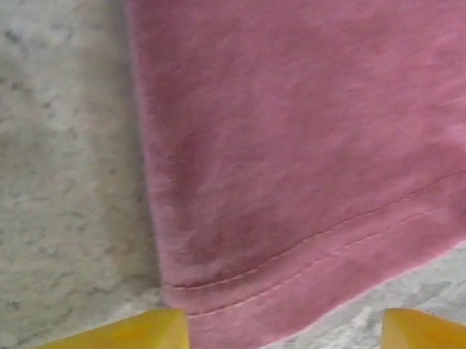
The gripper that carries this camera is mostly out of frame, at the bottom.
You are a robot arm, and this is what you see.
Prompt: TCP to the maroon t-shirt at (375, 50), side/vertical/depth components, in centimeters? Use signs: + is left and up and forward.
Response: [-1.8, 4.4, 3.3]

